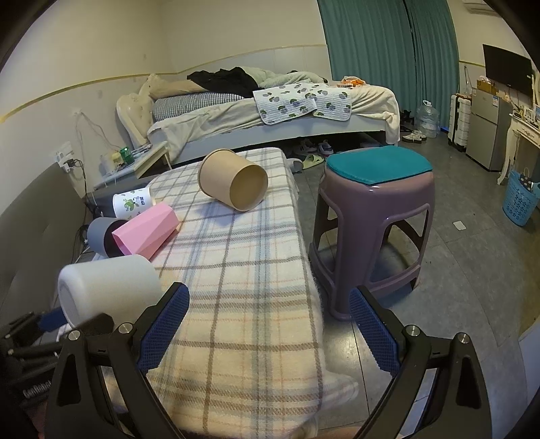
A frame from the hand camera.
Prompt: What's the camera's distance to the purple stool at pixel column 366, row 211?
Response: The depth of the purple stool at pixel column 366, row 211 is 0.427 metres.

Prompt: Is the beige cup at pixel column 229, row 179's width under 0.1 metres? Reply YES or NO.
Response: YES

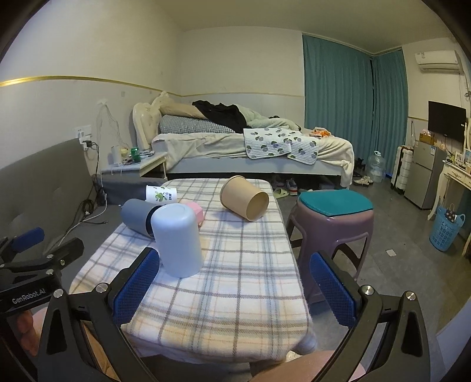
Prompt: What's the camera's distance to the teal cushion at pixel column 329, row 202?
Response: The depth of the teal cushion at pixel column 329, row 202 is 0.588 metres.

Prompt: Is the tan cup at pixel column 239, row 195's width under 0.1 metres? Reply YES or NO.
Response: YES

